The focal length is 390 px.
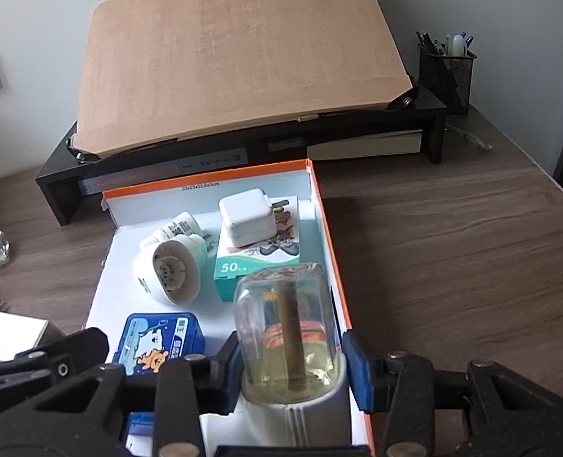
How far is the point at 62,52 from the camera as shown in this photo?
495 mm

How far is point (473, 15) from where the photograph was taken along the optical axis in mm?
517

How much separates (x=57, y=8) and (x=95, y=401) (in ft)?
1.998

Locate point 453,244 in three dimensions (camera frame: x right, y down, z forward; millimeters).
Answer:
(160, 14, 340)

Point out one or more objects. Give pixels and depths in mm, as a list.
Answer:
- liquid repellent bottle [288, 335]: 115 mm

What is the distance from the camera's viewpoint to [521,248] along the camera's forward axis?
32.4 centimetres

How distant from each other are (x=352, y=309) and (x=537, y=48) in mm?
629

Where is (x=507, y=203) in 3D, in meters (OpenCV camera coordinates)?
(0.246, -0.030, 0.375)

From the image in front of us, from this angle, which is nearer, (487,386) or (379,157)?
(487,386)

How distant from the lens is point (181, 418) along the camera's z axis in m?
0.066

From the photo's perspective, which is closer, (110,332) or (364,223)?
(110,332)

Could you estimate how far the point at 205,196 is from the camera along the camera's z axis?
0.401 metres

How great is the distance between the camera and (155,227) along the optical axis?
40.4 cm

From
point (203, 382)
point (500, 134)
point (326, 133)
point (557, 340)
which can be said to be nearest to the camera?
point (203, 382)

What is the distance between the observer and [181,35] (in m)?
0.429

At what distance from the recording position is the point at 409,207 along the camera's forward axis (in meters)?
0.387

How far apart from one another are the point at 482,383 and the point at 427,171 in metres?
0.392

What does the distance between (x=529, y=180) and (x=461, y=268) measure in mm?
189
